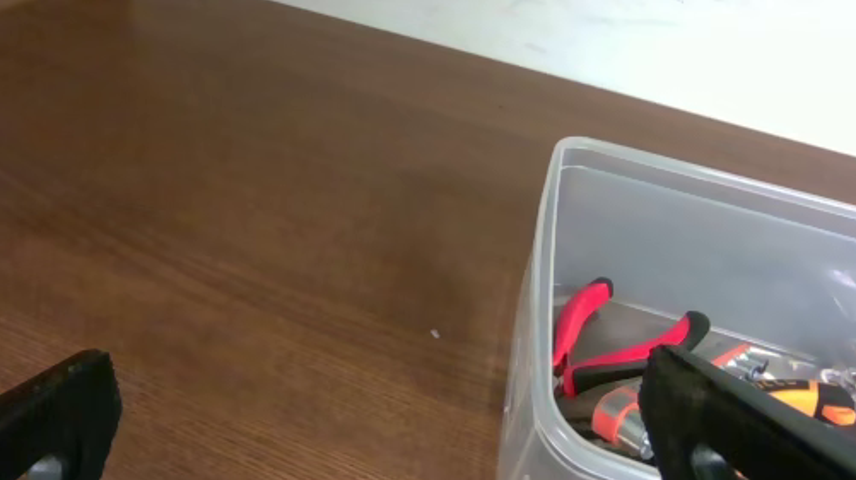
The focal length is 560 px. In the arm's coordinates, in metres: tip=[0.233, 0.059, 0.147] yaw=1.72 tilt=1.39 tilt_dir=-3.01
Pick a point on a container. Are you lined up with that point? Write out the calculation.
Container: pixel (545, 299)
Where the gripper would land if lowered straight down: below the picture
Offset right in the picture ≈ 0.069 m
Offset up in the picture ≈ 0.082 m
Picture right, in the arm's axes = (cos(yaw), sin(yaw)) = (cos(1.72), sin(1.72)) = (-0.149, 0.989)
Picture up, in the arm's axes = (-sin(yaw), cos(yaw)) = (-0.989, -0.149)
Move = offset right × picture right + offset up × picture up = 0.069 × (-0.149, 0.989) + 0.082 × (-0.989, -0.149) = (-0.091, 0.056) m
Target = tip + move = (0.233, 0.059) + (-0.091, 0.056) = (0.142, 0.115) m
Length of the move = √((-0.091)² + 0.056²) = 0.107 m
Lined up (within 0.02 m)? 0.107 ≥ 0.02, so no
